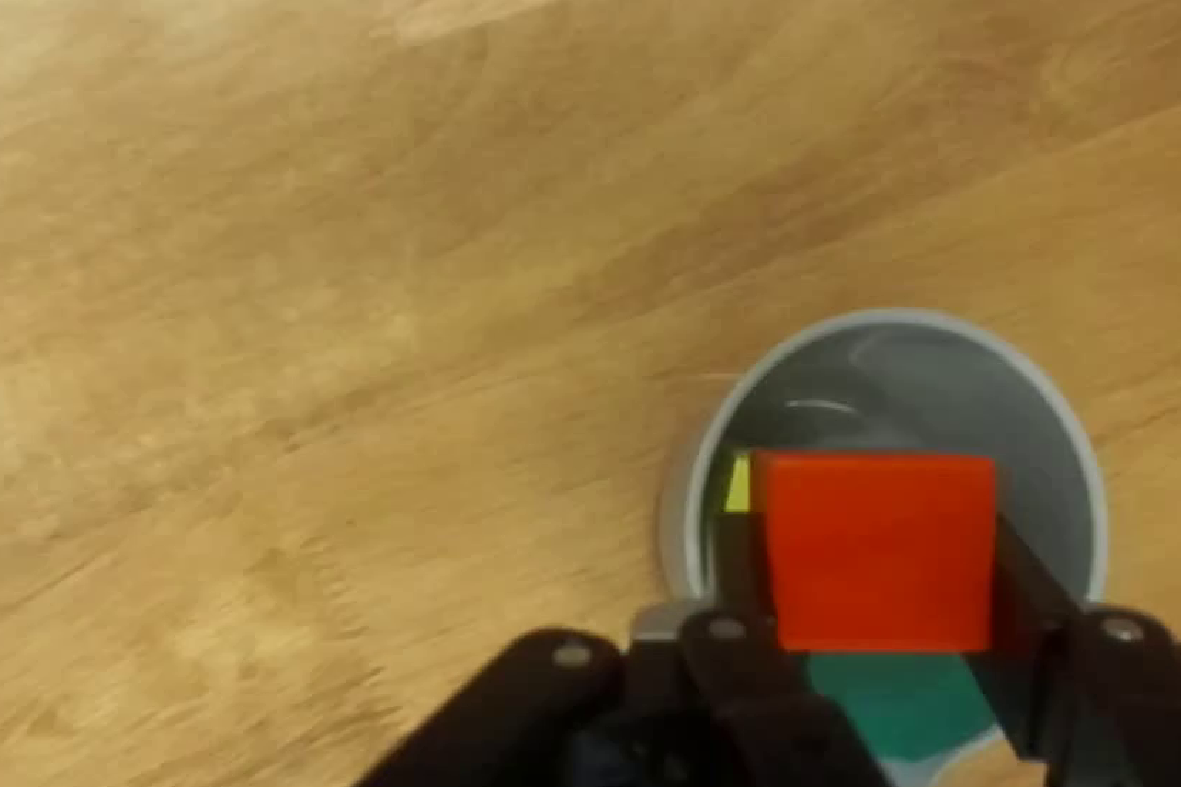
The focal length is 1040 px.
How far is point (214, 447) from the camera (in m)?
0.23
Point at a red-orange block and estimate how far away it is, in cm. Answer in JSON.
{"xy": [885, 552], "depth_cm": 15.6}
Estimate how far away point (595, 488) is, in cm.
24.5
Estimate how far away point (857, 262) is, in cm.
26.1
